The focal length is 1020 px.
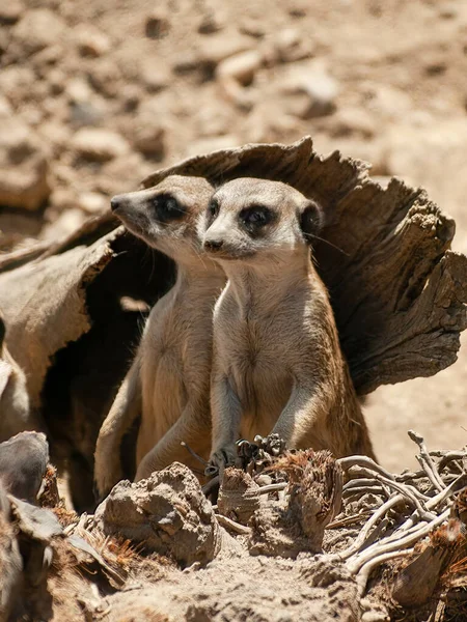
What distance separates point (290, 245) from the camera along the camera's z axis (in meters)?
5.18

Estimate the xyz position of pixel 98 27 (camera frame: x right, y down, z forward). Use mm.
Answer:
(-1529, -3205, 11570)

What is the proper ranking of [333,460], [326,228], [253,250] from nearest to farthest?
1. [333,460]
2. [253,250]
3. [326,228]

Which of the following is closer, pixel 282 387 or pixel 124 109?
pixel 282 387

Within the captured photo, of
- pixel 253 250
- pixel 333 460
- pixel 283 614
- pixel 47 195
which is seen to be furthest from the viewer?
pixel 47 195

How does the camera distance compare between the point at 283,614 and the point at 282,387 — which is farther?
the point at 282,387

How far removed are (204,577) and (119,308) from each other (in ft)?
12.4

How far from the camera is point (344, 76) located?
10891 millimetres

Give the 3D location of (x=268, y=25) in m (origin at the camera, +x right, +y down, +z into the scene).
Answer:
(0.39, -3.18, 11.38)

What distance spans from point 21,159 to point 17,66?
1.94 metres

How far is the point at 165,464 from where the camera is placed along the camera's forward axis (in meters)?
5.50

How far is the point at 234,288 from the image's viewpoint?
5.29m

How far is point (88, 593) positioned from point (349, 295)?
3282mm

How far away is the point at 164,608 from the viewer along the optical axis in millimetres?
2943

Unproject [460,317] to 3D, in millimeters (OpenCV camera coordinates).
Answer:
(1165, 35, 5266)

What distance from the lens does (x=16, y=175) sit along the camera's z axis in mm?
9641

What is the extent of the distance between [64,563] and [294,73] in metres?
8.60

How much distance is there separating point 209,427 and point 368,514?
196 cm

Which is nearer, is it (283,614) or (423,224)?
(283,614)

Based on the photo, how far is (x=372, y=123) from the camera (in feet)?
33.8

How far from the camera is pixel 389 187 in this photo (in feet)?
18.5

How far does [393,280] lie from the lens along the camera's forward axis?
18.7 ft

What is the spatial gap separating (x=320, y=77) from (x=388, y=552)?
816 centimetres
